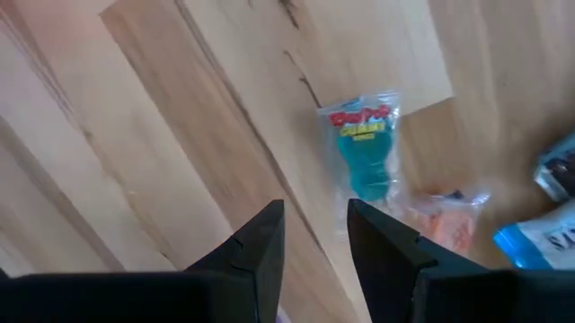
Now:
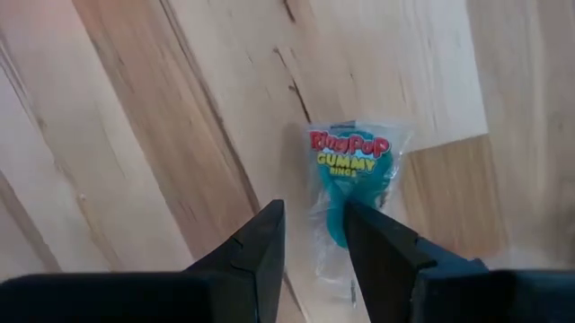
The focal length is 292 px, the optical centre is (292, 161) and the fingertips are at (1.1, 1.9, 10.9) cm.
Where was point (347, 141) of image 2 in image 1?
[360, 113]
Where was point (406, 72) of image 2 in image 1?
[390, 57]
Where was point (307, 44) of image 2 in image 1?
[310, 44]
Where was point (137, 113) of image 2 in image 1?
[173, 114]
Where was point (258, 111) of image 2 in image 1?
[275, 101]
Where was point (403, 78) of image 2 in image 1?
[388, 62]
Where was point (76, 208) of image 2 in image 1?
[126, 204]
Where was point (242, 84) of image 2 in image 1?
[260, 81]
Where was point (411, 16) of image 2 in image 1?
[389, 15]
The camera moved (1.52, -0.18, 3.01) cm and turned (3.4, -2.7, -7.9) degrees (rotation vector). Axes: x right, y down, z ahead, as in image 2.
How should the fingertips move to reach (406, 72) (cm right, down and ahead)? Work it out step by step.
Same point in image 1: (390, 57)
Lens distortion: small
Without the rotation = (390, 57) rotated by (-3.4, 2.7, 7.9) degrees = (416, 90)
Parallax in y = 90 - 72 = 18 px
Pixels from centre = 90 - 161 = -71 px
Depth = (focal length × move down - pixels from centre × move ahead) / parallax = (292 × (-0.18) - (-71) × 3.01) / 18 = (-52.56 - (-213.71)) / 18 = 161.15 / 18 = 9.0 cm
Right of the camera = (x - centre x) × depth / focal length = (406 - 292) × 9.0 / 292 = 3.5 cm
Down from the camera = (y - centre y) × depth / focal length = (72 - 161) × 9.0 / 292 = -2.7 cm
Offset = (right, down, depth) - fingertips = (3.5, -2.7, 9.0) - (1.1, 1.9, 10.9) = (2.4, -4.6, -1.9) cm
Between the fingers? no
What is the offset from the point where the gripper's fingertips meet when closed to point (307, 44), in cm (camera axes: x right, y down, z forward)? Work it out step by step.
Same point in image 1: (310, 44)
Lens distortion: small
Without the rotation = (310, 44) rotated by (-3.4, 2.7, 7.9) degrees = (338, 67)
Parallax in x = 338 - 307 = 31 px
Pixels from centre = 338 - 292 = 46 px
Depth = (focal length × move right - pixels from centre × move ahead) / parallax = (292 × 1.52 - 46 × 3.01) / 31 = (443.84 - 138.46) / 31 = 305.38 / 31 = 9.9 cm
Right of the camera = (x - centre x) × depth / focal length = (307 - 292) × 9.9 / 292 = 0.5 cm
Down from the camera = (y - centre y) × depth / focal length = (44 - 161) × 9.9 / 292 = -4.0 cm
Offset = (right, down, depth) - fingertips = (0.5, -4.0, 9.9) - (1.1, 1.9, 10.9) = (-0.6, -5.9, -1.0) cm
Between the fingers? no
